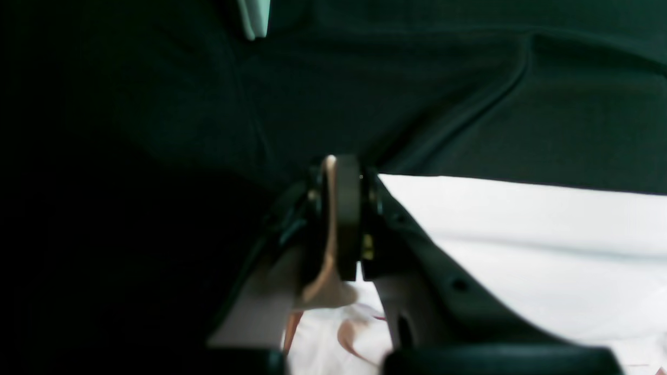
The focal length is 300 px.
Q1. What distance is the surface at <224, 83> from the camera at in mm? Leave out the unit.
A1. 241

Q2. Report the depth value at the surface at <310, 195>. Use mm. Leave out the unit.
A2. 97

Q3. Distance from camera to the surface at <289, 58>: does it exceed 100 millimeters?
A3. yes

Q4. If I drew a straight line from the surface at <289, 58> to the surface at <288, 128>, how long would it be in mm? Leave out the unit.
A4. 71

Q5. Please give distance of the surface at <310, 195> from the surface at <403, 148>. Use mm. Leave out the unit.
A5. 186

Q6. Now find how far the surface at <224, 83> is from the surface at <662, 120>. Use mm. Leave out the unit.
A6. 411

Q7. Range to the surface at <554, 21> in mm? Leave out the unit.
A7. 294

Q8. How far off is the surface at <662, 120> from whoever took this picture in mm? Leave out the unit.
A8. 276

